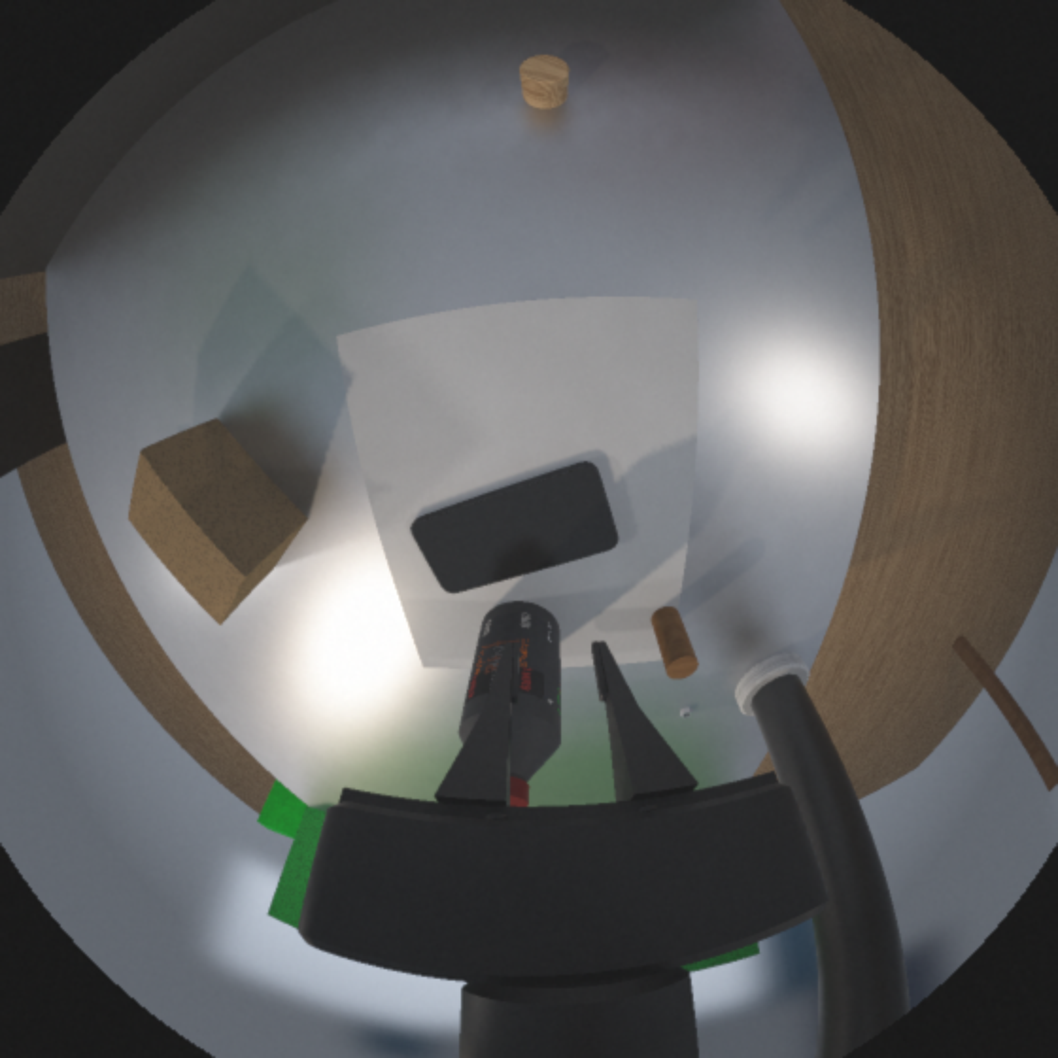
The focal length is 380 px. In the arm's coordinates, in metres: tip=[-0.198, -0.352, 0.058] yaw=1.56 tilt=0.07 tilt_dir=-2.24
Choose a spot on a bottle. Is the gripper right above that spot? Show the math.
Bottle: at (535, 686)
Where the gripper would land: (553, 496)
Gap right in the image ≈ -0.008 m
Gap up in the image ≈ -0.100 m
Image right, in the arm's axes = (cos(yaw), sin(yaw)) = (cos(1.56), sin(1.56)) = (0.011, 1.000)
Image up, in the arm's axes = (-sin(yaw), cos(yaw)) = (-1.000, 0.011)
Move = gap right × image right + gap up × image up = -0.008 × (0.011, 1.000) + (-0.100) × (-1.000, 0.011) = (0.100, -0.009) m
New position = tip + move = (-0.198, -0.352) + (0.100, -0.009) = (-0.098, -0.361) m
Distance to move = √(0.100² + (-0.009)²) = 0.100 m
Lined up (within 0.02 m)? 0.100 ≥ 0.02, so no
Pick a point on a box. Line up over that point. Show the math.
Box: at (212, 514)
Where the gripper would land: (553, 496)
Gap right in the image ≈ -0.234 m
Gap up in the image ≈ 0.013 m, after correcting for the viewing angle (in raw pixels, the point is below the landing spot)
Image right, in the arm's axes = (cos(yaw), sin(yaw)) = (cos(1.56), sin(1.56)) = (0.011, 1.000)
Image up, in the arm's axes = (-sin(yaw), cos(yaw)) = (-1.000, 0.011)
Move = gap right × image right + gap up × image up = -0.234 × (0.011, 1.000) + 0.013 × (-1.000, 0.011) = (-0.016, -0.234) m
New position = tip + move = (-0.198, -0.352) + (-0.016, -0.234) = (-0.214, -0.586) m
Distance to move = √((-0.016)² + (-0.234)²) = 0.235 m
Lined up before moving (within 0.02 m)? 0.235 ≥ 0.02, so no
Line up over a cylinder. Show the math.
Cylinder: at (673, 643)
Where the gripper would land: (553, 496)
Gap right in the image ≈ 0.096 m
Gap up in the image ≈ -0.101 m
Image right, in the arm's axes = (cos(yaw), sin(yaw)) = (cos(1.56), sin(1.56)) = (0.011, 1.000)
Image up, in the arm's axes = (-sin(yaw), cos(yaw)) = (-1.000, 0.011)
Move = gap right × image right + gap up × image up = 0.096 × (0.011, 1.000) + (-0.101) × (-1.000, 0.011) = (0.102, 0.095) m
New position = tip + move = (-0.198, -0.352) + (0.102, 0.095) = (-0.096, -0.257) m
Distance to move = √(0.102² + 0.095²) = 0.139 m
Lined up before moving (within 0.02 m)? 0.139 ≥ 0.02, so no
